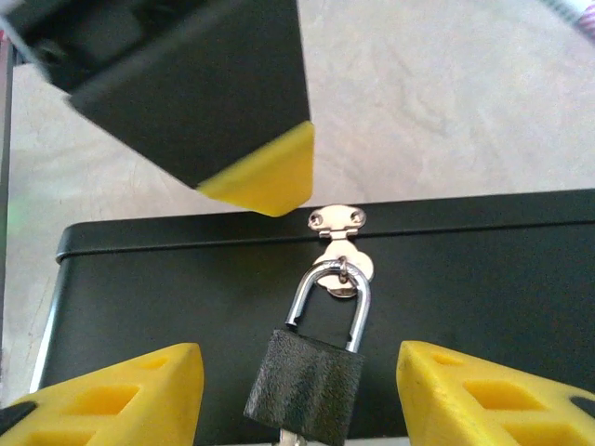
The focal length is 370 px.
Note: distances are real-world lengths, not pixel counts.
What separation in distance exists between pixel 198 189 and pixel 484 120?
0.40 meters

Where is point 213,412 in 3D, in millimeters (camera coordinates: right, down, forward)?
(-27, 64, 124)

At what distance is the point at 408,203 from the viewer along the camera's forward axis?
0.520 feet

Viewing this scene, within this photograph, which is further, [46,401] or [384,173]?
[384,173]

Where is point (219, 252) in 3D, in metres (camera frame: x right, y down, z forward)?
(-0.031, 0.012, 0.154)

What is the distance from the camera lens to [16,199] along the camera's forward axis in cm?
38.8

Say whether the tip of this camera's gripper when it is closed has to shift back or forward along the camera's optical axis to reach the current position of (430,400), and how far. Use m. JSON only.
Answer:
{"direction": "back", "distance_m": 0.021}

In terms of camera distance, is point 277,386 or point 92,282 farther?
point 92,282

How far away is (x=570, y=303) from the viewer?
133mm

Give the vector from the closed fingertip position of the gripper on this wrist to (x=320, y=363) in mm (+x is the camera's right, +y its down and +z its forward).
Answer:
(7, 8, 20)

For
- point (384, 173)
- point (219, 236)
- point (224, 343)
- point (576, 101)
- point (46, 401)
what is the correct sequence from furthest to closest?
point (576, 101) → point (384, 173) → point (219, 236) → point (224, 343) → point (46, 401)

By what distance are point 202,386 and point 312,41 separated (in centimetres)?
48.2

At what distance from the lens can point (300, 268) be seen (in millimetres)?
148

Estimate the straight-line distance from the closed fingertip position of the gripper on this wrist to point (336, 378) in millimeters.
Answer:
25

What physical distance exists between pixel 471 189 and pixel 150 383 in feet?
1.18

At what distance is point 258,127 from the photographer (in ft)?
0.30

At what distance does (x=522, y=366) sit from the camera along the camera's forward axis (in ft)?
0.41

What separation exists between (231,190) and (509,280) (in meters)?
0.11

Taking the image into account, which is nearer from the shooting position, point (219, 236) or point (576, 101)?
point (219, 236)

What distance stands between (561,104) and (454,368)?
0.45 m

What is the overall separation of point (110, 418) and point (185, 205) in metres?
0.32

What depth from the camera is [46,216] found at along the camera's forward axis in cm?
37.4

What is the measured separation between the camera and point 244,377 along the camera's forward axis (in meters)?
0.13

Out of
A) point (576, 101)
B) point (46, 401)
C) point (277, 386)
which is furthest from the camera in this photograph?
point (576, 101)

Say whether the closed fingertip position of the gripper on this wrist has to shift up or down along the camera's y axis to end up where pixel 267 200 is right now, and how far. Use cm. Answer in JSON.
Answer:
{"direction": "up", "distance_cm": 4.2}

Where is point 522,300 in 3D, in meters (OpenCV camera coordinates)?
(0.085, 0.028, 0.135)

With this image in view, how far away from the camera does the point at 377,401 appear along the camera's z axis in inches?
4.77
